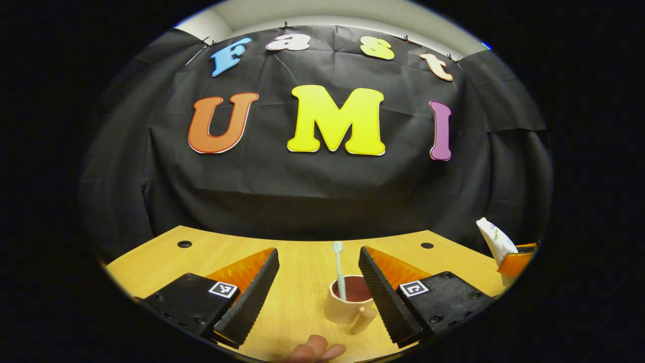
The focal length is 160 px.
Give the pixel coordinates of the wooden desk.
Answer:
[303,282]

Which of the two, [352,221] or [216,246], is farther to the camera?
[352,221]

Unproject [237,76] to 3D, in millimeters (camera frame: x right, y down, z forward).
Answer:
(-364, -520, 465)

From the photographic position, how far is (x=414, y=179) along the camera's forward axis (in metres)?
0.539

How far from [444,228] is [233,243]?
2.935ft

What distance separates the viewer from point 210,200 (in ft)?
1.573

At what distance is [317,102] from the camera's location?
492 millimetres

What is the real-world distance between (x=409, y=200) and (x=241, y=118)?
0.729 meters

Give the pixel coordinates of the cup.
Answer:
(347, 302)

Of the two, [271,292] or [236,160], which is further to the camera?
[236,160]

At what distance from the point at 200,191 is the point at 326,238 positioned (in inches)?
20.16

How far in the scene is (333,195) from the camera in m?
0.522

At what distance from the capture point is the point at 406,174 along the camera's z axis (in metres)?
0.530

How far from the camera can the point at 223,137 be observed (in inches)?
18.69

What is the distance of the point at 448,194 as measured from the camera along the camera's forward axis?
55.9 cm

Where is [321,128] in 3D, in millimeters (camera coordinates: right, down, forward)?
(-1, -204, 500)

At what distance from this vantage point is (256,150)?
0.498 metres

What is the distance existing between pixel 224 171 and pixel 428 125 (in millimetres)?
802

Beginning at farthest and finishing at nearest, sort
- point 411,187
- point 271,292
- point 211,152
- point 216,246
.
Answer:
point 411,187
point 211,152
point 216,246
point 271,292
